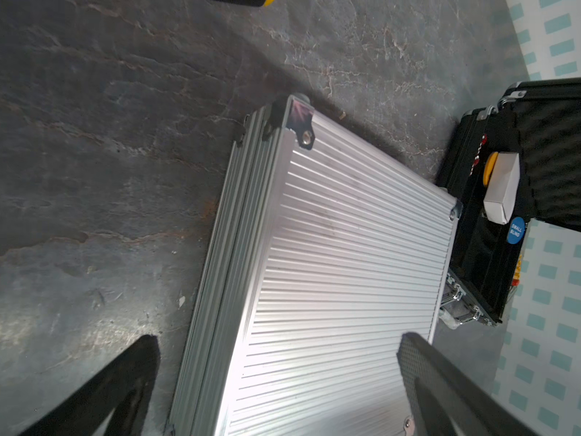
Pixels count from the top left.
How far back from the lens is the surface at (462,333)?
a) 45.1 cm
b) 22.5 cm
a) 45.1 cm
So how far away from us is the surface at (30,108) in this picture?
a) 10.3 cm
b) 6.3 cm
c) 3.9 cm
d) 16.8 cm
a) 10.3 cm
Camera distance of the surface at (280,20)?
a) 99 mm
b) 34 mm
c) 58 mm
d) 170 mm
d) 170 mm
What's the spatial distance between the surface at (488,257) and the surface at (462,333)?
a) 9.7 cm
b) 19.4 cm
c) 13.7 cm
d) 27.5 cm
c) 13.7 cm
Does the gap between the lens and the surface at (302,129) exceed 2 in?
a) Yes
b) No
a) Yes
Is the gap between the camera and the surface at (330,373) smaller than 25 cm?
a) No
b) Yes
b) Yes
